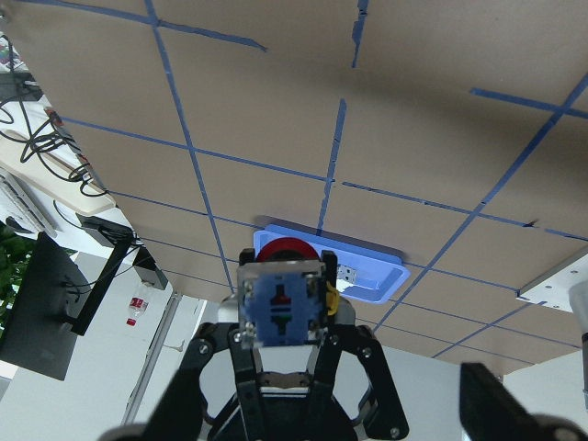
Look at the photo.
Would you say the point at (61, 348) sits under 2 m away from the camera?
Yes
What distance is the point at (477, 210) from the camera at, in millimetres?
I'd say 673 mm.
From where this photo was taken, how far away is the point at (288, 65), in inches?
Somewhere near 20.1 in.
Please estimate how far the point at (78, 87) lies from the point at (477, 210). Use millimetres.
The distance is about 645 mm.
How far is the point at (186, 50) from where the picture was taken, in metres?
Its depth is about 0.527 m.
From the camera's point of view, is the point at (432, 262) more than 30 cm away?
Yes
